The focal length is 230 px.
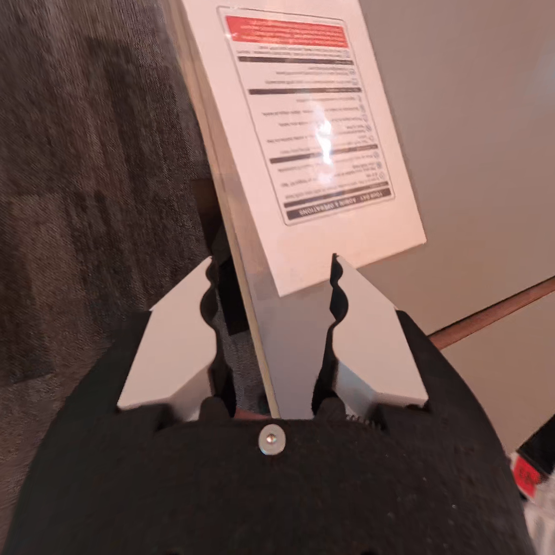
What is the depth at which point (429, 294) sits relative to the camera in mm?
247

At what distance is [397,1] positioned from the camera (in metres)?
0.257

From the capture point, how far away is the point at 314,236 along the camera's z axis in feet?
0.659

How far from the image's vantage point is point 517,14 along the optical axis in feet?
1.148

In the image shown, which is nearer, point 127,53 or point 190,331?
point 190,331

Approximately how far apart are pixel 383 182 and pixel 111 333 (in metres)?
0.824

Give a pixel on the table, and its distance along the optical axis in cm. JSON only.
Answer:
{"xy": [480, 150], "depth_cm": 29.5}

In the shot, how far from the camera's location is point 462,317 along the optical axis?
0.864 feet

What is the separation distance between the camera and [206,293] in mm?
99

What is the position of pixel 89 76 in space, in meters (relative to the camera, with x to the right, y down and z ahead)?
(-0.596, -0.638, 0.738)

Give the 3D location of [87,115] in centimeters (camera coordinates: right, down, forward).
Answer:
(-59.5, -50.7, 72.8)

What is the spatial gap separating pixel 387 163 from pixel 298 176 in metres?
0.105

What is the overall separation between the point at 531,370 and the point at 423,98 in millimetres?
368

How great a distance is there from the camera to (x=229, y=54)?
0.184 metres

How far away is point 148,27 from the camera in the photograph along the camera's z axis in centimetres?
81.0

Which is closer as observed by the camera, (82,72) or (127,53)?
(82,72)

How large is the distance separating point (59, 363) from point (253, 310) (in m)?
0.805

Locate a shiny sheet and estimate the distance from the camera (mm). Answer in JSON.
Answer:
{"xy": [309, 120], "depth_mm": 206}

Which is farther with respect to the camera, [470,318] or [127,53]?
[127,53]
